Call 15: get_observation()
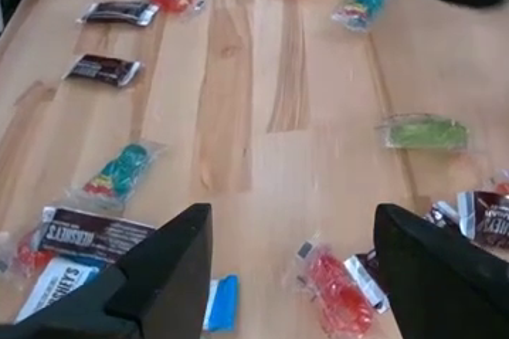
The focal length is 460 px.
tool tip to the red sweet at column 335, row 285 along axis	10.2 centimeters
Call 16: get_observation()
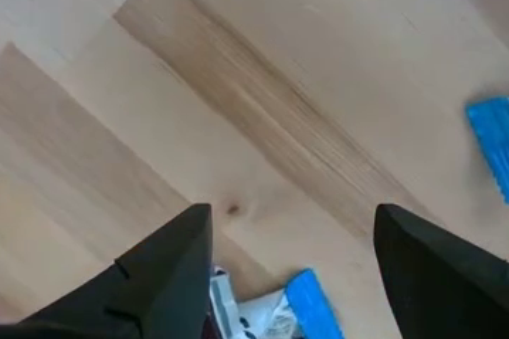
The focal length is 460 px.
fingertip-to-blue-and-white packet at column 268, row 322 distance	7.4 centimeters
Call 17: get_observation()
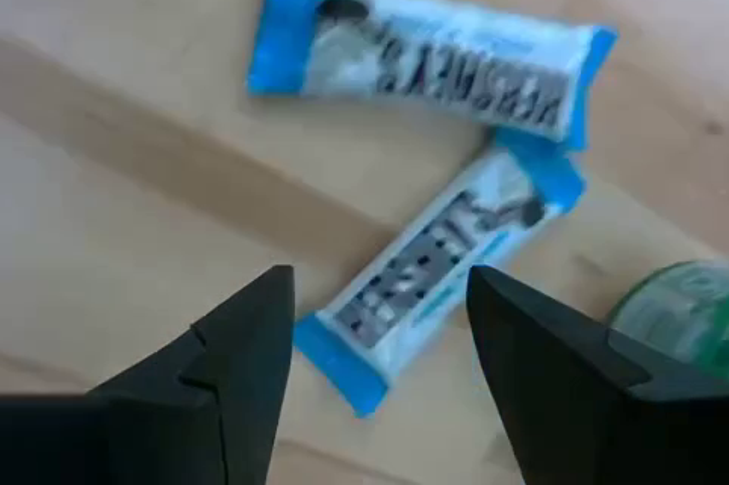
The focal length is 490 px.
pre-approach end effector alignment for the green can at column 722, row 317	8.8 centimeters to the right / 1.6 centimeters down
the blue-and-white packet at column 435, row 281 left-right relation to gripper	right
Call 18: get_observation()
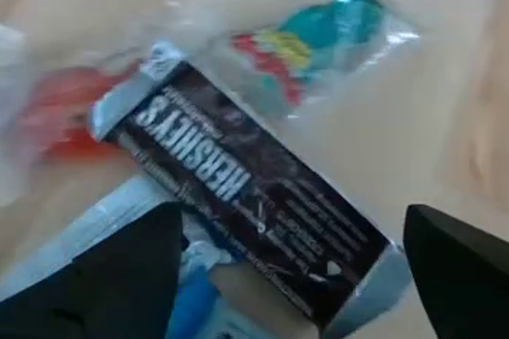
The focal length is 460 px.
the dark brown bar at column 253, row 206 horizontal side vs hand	left
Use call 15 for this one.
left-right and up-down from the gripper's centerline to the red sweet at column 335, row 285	2.6 centimeters to the right / 9.2 centimeters down
